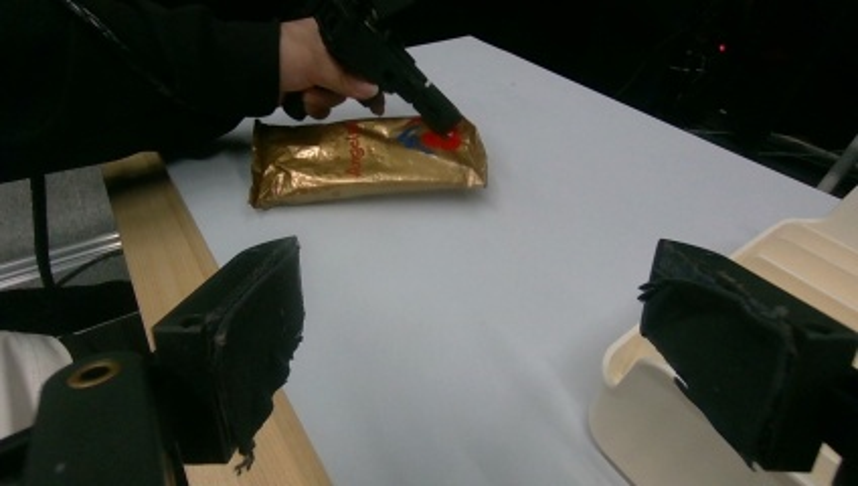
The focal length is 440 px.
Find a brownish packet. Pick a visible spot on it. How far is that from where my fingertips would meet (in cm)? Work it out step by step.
Where the fingertips would meet: at (463, 268), depth ~ 11.2 cm
Brownish packet: at (371, 156), depth ~ 36.2 cm
Ahead = object depth - fingertip depth = 36.2 - 11.2 = 25.0 cm
Right of the fingertips ~ -5.6 cm
Down from the fingertips ~ -7.7 cm
Total distance = sqrt(ahead**2 + right**2 + down**2) = sqrt(25.0**2 + (-5.6)**2 + (-7.7)**2) = 26.8 cm
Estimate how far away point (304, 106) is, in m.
0.381
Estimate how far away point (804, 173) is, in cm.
162.6
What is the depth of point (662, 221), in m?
0.370
